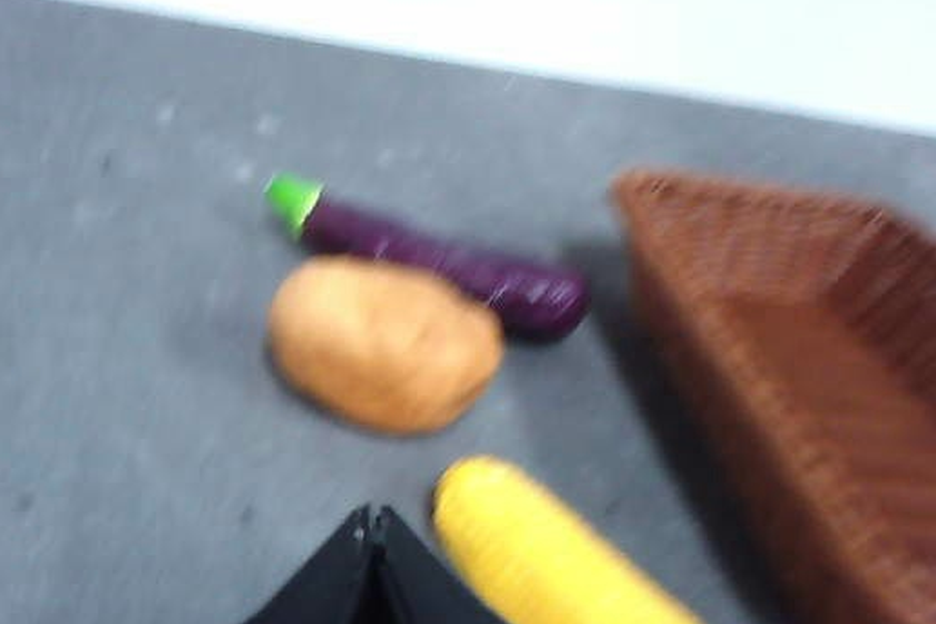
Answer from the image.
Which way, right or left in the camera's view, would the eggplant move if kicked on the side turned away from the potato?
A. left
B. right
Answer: A.
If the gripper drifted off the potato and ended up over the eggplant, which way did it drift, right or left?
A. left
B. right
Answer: B.
